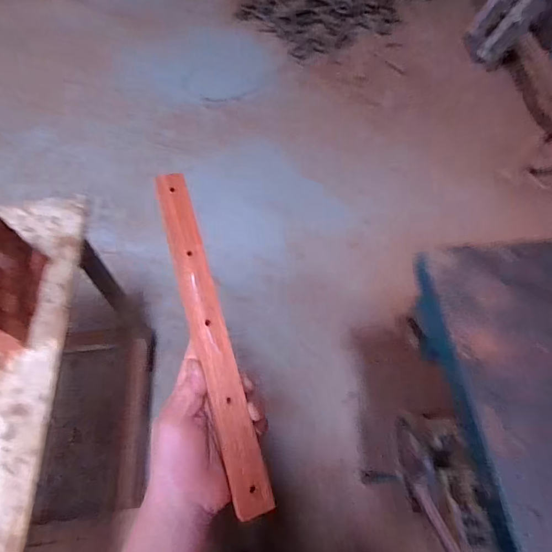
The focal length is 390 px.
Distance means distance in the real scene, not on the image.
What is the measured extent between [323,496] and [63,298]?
100.5 centimetres

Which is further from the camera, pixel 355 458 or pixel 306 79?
pixel 306 79

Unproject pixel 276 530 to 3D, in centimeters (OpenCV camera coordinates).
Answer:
(0.3, 79.1, 122.9)

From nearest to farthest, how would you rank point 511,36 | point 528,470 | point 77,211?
point 528,470
point 77,211
point 511,36

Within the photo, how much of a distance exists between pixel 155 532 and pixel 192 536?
0.098ft

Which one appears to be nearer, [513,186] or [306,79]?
[513,186]

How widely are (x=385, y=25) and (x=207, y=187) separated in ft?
5.11

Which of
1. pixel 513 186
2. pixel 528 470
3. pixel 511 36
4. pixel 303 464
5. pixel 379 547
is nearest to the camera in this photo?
pixel 528 470

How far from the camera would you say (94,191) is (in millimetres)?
1874

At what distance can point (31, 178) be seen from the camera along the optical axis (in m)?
1.90

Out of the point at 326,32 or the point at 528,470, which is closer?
the point at 528,470

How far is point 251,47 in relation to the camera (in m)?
2.41

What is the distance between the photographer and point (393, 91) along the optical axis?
206.8 cm

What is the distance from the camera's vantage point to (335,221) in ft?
5.76

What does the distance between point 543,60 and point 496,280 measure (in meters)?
1.74

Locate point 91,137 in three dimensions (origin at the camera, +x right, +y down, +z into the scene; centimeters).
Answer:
(-98.7, -74.4, 211.8)

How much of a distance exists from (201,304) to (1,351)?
0.48 meters

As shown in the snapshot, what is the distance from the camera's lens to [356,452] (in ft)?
4.18

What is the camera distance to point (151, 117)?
2110mm

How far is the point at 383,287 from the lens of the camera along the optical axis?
1499mm

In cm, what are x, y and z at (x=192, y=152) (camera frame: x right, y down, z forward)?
(-42.2, -62.9, 200.6)

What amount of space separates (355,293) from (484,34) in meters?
1.72

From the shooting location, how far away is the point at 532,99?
189.3cm
